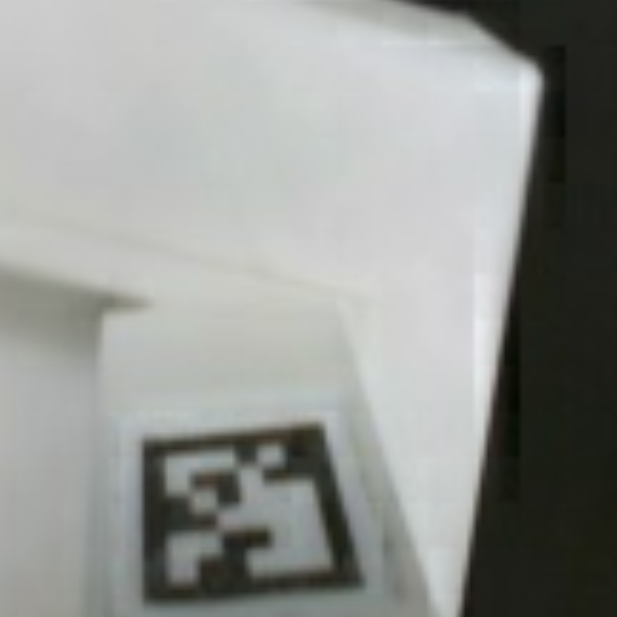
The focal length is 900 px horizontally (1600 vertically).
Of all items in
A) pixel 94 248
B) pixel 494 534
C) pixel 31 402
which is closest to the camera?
pixel 94 248

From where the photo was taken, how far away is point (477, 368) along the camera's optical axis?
13.1cm

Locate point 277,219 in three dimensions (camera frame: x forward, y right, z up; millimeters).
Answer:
(121, -4, 7)

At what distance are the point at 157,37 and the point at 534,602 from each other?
0.099 meters

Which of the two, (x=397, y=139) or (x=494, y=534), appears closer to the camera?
(x=397, y=139)

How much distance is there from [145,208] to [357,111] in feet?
0.095

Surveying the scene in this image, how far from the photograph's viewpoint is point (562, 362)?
6.53 inches

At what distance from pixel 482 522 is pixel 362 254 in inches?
2.22

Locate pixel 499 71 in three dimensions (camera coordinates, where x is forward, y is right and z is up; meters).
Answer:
(0.125, 0.025, 0.018)

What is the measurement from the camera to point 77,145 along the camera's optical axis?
114 mm

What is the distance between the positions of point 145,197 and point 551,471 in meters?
0.087

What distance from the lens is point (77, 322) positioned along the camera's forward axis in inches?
5.73

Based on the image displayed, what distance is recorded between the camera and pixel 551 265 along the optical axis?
16.2 centimetres

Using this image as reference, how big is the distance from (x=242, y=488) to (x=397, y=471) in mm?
50

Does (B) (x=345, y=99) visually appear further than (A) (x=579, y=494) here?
No

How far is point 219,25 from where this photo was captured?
0.116 metres

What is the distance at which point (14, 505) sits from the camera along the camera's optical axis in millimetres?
149

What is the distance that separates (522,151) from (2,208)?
70 millimetres

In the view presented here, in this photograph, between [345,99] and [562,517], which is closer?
[345,99]

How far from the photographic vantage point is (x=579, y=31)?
156 mm

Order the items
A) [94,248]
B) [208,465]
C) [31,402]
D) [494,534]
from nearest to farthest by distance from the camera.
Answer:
[208,465] → [94,248] → [31,402] → [494,534]

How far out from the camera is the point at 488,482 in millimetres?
167

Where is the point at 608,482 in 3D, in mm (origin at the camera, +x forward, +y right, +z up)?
(172, 54, -18)
